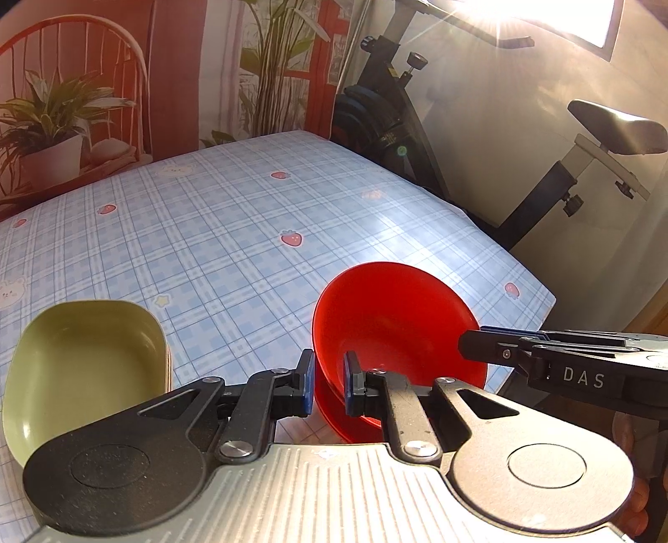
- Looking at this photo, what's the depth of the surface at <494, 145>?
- 74 centimeters.
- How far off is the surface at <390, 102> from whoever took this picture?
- 71 centimeters.
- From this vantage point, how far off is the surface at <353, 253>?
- 34 centimeters.
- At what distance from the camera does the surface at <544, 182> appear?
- 51 centimeters.
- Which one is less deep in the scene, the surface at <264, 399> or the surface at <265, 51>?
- The surface at <264, 399>.
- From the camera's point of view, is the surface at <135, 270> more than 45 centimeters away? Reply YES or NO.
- NO.
